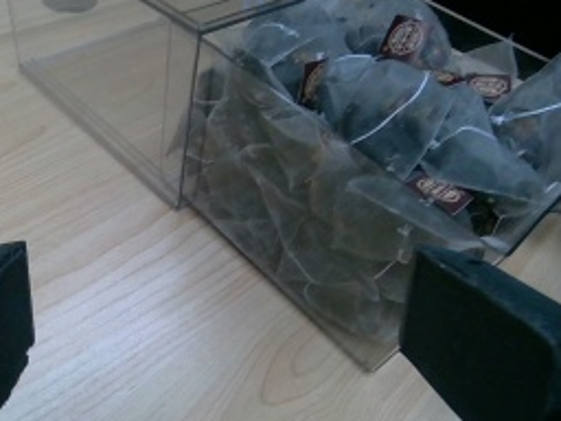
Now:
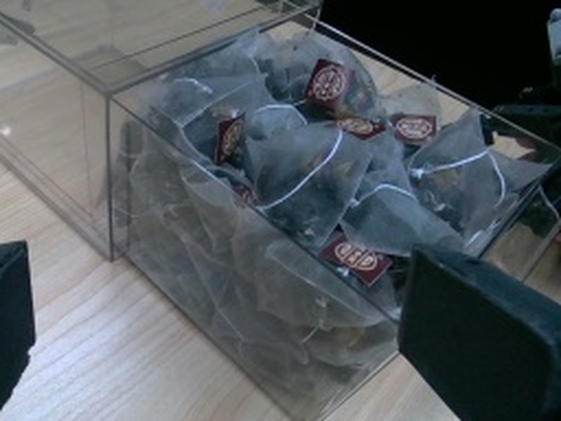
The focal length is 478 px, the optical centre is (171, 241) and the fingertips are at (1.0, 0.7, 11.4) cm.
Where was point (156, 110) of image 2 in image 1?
[244, 52]
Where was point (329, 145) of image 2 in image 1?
[414, 87]
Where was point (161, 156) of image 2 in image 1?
[241, 101]
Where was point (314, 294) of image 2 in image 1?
[397, 223]
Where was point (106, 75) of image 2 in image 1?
[198, 16]
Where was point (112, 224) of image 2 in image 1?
[184, 172]
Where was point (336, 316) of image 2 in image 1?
[417, 246]
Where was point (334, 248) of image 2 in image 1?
[416, 183]
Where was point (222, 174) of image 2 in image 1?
[307, 111]
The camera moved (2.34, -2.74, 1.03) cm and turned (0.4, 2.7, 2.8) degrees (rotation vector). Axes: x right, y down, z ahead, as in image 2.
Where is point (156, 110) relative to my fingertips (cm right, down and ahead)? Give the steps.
In image 1: (244, 52)
Lens distortion: small
Without the rotation = (244, 52) rotated by (-0.4, -2.7, -2.8) degrees = (212, 54)
Parallax in x = 212 - 156 = 56 px
Pixels from centre = 212 - 171 = 41 px
Depth = (focal length * move right - pixels from centre * move ahead) / parallax = (478 * 2.34 - 41 * 1.03) / 56 = (1118.52 - 42.23) / 56 = 1076.29 / 56 = 19.2 cm
Right of the camera = (x - centre x) * depth / focal length = (156 - 171) * 19.2 / 478 = -0.6 cm
Down from the camera = (y - centre y) * depth / focal length = (110 - 241) * 19.2 / 478 = -5.3 cm
From the fingertips = (right, down, depth) - fingertips = (-0.6, -5.3, 19.2) - (1.0, 0.7, 11.4) = (-1.6, -6.0, 7.8) cm
Would closing now pinch that exact spot? no
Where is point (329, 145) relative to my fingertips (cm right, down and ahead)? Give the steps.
In image 1: (414, 87)
Lens distortion: small
Without the rotation = (414, 87) rotated by (-0.4, -2.7, -2.8) degrees = (378, 83)
Parallax in y = 83 - 145 = -62 px
Pixels from centre = 83 - 241 = -158 px
Depth = (focal length * move down - pixels from centre * move ahead) / parallax = (478 * (-2.74) - (-158) * 1.03) / (-62) = (-1309.72 - (-162.74)) / (-62) = -1146.98 / (-62) = 18.5 cm
Right of the camera = (x - centre x) * depth / focal length = (329 - 171) * 18.5 / 478 = 6.1 cm
Down from the camera = (y - centre y) * depth / focal length = (145 - 241) * 18.5 / 478 = -3.7 cm
From the fingertips = (right, down, depth) - fingertips = (6.1, -3.7, 18.5) - (1.0, 0.7, 11.4) = (5.1, -4.4, 7.1) cm
Would closing now pinch that exact spot? no
